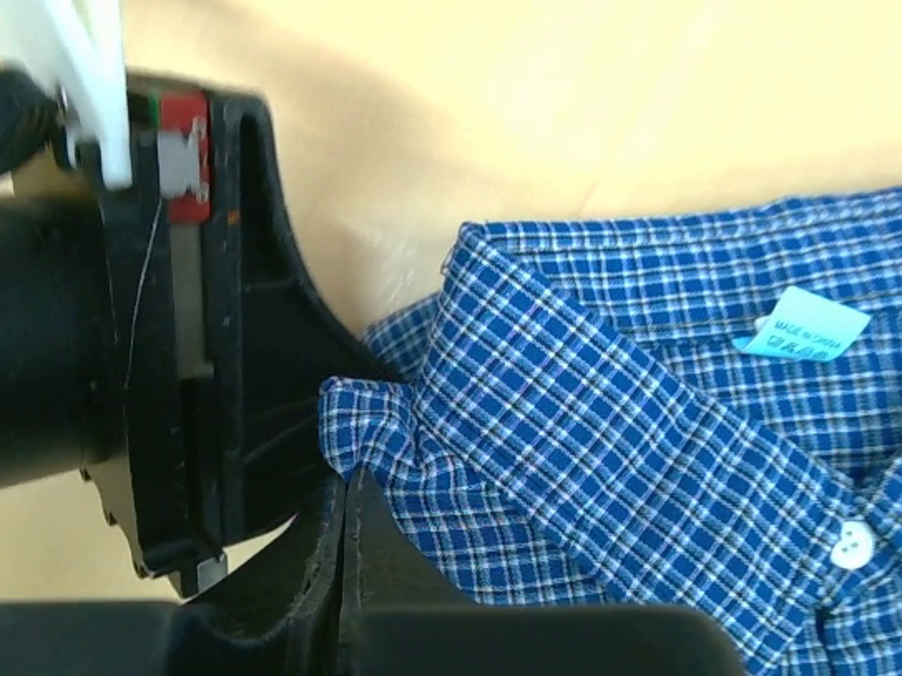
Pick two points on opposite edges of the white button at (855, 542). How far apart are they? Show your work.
Real span ≈ 1.2 cm
Opposite edges: (846, 568), (863, 523)
Apparent span = sqrt((863 - 846)^2 + (568 - 523)^2) = 48 px
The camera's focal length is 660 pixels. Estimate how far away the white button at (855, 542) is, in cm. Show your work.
Depth = focal length * real span / apparent span = 660 * 1.2 / 48 = 16.5 cm
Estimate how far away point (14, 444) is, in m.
0.11
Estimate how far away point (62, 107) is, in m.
0.11
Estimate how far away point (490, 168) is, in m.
0.21
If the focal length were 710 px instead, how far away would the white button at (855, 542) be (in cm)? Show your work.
Depth = focal length * real span / apparent span = 710 * 1.2 / 48 = 17.8 cm
